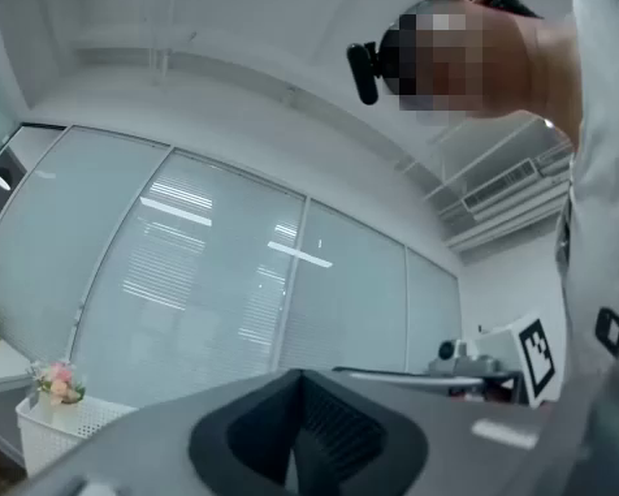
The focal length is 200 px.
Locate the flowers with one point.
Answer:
[59,383]

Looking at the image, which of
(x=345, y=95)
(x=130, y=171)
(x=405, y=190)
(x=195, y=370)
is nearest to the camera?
(x=195, y=370)

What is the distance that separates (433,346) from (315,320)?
4.339 ft

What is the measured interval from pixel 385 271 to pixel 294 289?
0.874 m

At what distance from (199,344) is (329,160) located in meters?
1.899

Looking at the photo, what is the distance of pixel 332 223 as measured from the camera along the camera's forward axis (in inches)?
62.82

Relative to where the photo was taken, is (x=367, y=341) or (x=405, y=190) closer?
(x=367, y=341)

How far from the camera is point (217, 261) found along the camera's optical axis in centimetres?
109.0

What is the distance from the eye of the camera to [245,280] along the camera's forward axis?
1.116 m

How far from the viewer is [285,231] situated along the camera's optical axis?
54.38 inches

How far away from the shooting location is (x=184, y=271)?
97.8 centimetres

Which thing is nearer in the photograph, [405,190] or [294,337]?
[294,337]

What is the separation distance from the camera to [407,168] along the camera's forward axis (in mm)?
2245

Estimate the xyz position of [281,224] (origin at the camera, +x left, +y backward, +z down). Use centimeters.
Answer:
(19.7, -138.9, -17.0)

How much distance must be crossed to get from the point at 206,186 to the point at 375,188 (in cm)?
164.2

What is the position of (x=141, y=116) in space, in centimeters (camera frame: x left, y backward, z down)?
(142.5, -122.5, -122.3)

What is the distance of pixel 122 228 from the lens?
892 millimetres

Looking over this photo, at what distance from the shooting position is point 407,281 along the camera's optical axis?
5.691ft
